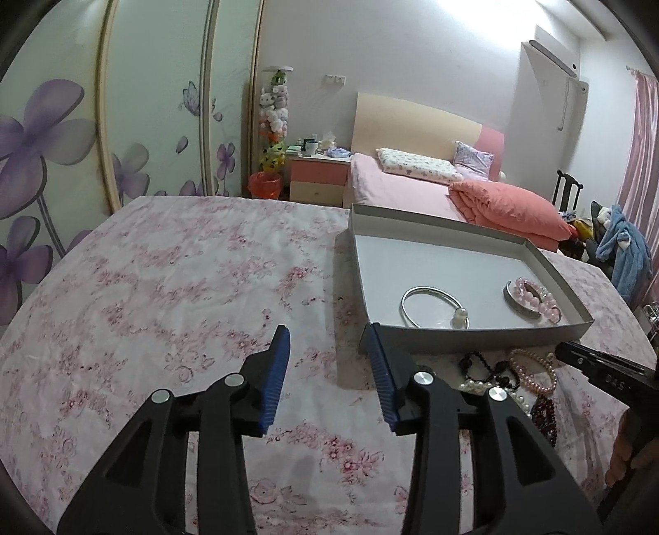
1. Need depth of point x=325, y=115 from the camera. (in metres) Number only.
1.90
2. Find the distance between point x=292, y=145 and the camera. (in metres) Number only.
2.05
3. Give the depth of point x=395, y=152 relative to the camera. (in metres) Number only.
1.87
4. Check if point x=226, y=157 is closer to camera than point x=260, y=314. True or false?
False.
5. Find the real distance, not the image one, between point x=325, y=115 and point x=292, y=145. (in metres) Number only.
0.40
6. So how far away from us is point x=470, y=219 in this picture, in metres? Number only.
1.23
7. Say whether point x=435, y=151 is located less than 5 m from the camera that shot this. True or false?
True.
